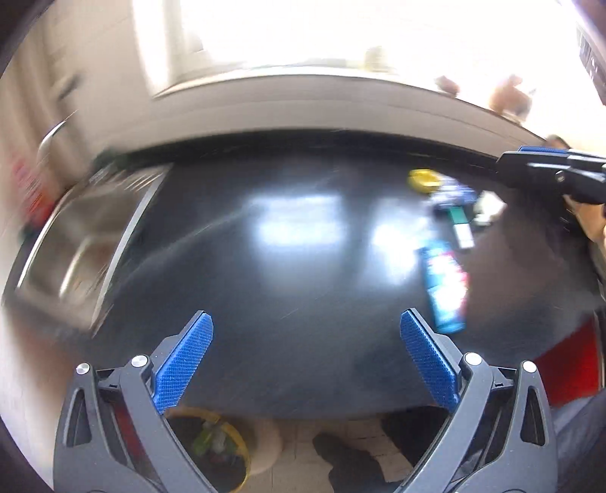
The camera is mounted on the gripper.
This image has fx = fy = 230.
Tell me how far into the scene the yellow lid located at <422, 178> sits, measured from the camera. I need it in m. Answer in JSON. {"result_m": 0.420}
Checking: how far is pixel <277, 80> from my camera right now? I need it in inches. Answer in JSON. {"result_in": 14.9}
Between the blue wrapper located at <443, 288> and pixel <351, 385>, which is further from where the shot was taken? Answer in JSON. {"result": "blue wrapper located at <443, 288>"}
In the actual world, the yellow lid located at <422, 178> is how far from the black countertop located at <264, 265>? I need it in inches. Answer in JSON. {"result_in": 14.0}
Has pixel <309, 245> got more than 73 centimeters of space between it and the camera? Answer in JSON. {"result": false}
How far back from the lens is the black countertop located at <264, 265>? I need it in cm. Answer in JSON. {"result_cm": 31.4}
